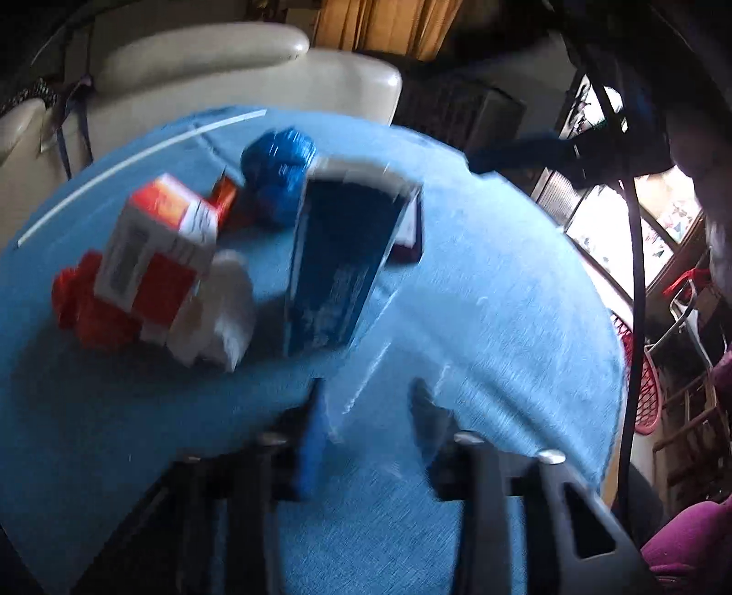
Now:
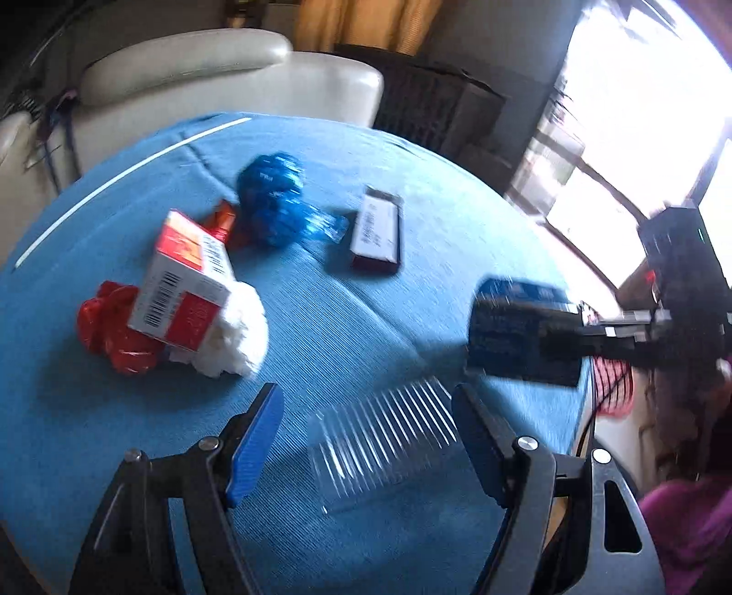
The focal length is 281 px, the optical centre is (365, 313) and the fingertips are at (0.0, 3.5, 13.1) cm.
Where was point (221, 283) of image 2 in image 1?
[196, 244]
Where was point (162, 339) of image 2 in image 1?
[130, 309]
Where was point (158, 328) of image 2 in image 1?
[124, 295]
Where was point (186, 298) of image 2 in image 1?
[156, 259]
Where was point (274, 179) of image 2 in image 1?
[280, 152]
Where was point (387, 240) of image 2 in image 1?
[407, 223]
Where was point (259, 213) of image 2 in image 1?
[264, 189]
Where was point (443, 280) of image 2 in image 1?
[466, 272]
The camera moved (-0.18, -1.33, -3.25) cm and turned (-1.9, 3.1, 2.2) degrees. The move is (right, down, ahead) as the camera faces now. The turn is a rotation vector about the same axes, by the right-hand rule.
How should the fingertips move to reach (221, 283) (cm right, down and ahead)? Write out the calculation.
Match in image 1: (196, 244)
Lens distortion: too large to triangulate
Depth by eye ~ 11.9 cm
Right of the camera ~ -6.8 cm
Down from the camera ~ -1.4 cm
Offset = (right, down, depth) - fingertips = (-6.8, -1.4, 11.9) - (0.0, 3.5, 13.1) = (-6.8, -4.9, -1.2) cm
Between the fingers? no
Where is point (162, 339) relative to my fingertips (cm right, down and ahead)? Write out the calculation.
Match in image 1: (130, 309)
Lens distortion: too large to triangulate
Depth by eye ~ 11.6 cm
Right of the camera ~ -10.4 cm
Down from the camera ~ 1.3 cm
Offset = (right, down, depth) - fingertips = (-10.4, 1.3, 11.6) - (0.0, 3.5, 13.1) = (-10.4, -2.2, -1.5) cm
Between the fingers? no
